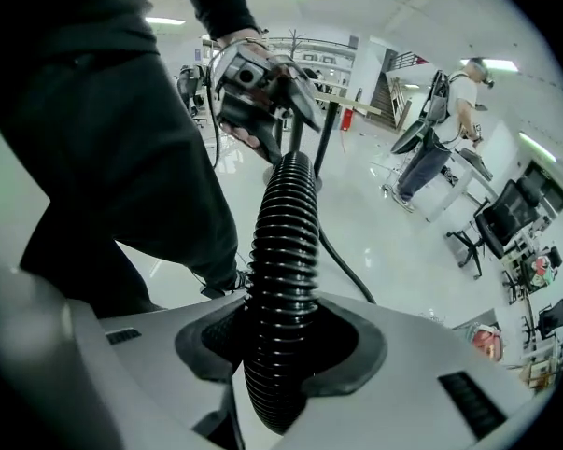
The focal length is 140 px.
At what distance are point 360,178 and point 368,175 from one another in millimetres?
188

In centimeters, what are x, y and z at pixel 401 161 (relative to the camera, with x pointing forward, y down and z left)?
(217.2, -127.1, -239.1)

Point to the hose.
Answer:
[285,257]

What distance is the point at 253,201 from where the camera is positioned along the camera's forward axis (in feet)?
3.518

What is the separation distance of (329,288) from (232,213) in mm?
794

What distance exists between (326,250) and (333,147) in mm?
1908

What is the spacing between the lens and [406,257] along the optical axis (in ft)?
2.812

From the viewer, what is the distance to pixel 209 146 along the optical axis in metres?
1.679

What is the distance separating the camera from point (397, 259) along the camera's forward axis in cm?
84.5

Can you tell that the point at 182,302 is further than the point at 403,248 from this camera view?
No

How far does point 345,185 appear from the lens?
4.394ft

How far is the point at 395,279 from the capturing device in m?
0.748

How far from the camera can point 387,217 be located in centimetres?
110.8

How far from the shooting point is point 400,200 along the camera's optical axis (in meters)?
1.303

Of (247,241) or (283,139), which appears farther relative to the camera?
(283,139)

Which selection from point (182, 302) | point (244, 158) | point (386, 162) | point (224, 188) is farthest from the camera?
point (386, 162)

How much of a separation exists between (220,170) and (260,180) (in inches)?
18.01

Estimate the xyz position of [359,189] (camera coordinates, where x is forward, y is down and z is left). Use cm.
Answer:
(132.5, -37.0, -81.1)
